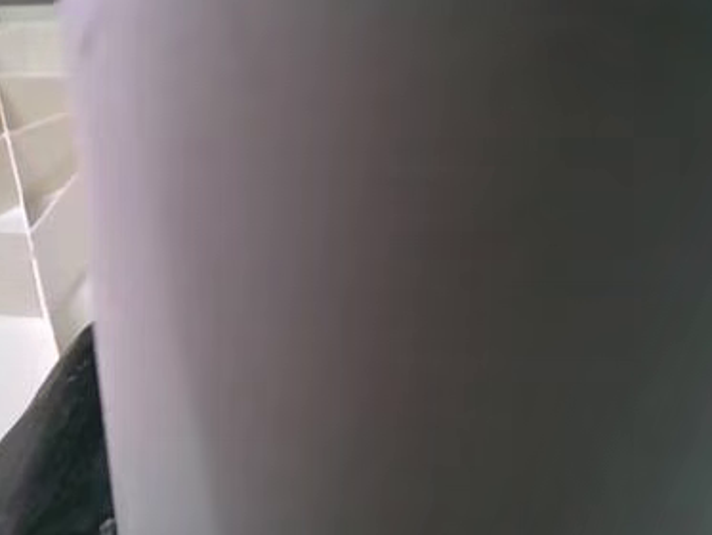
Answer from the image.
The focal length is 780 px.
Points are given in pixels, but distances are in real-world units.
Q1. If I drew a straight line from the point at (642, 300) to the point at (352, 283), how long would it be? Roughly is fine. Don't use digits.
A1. two centimetres

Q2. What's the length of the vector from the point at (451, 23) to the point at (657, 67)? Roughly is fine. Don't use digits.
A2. one centimetre

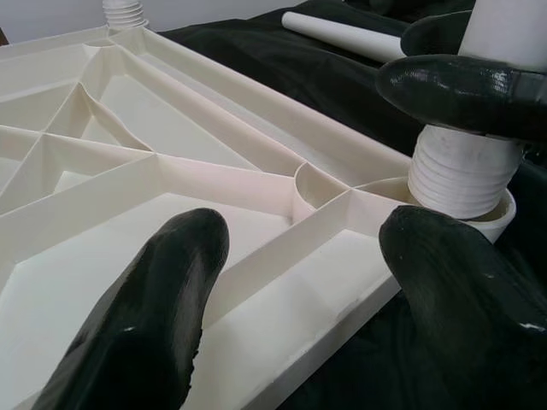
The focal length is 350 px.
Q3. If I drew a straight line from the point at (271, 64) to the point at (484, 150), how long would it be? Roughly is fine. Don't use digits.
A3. twenty-eight centimetres

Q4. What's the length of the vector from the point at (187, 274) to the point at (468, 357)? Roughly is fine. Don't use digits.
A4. six centimetres

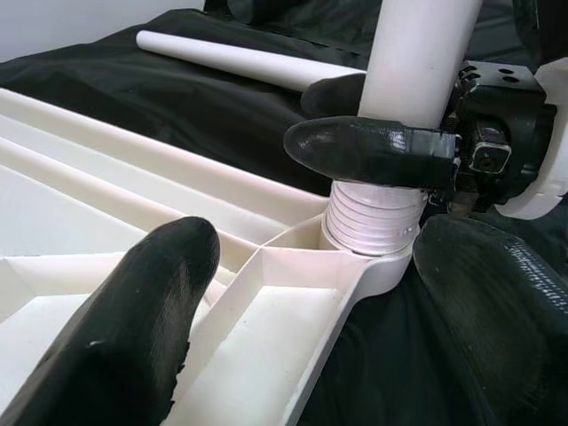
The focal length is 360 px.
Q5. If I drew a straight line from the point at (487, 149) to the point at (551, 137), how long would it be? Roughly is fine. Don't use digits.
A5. two centimetres

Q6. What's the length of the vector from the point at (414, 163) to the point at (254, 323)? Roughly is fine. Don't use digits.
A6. ten centimetres

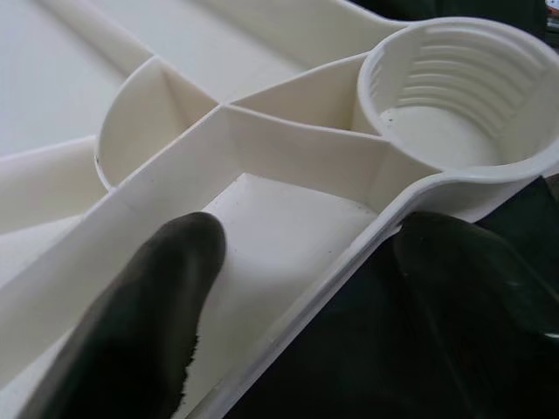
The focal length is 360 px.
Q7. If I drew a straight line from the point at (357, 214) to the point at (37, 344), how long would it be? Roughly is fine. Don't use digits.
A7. ten centimetres

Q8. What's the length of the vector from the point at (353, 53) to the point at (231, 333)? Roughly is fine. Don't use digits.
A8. ten centimetres

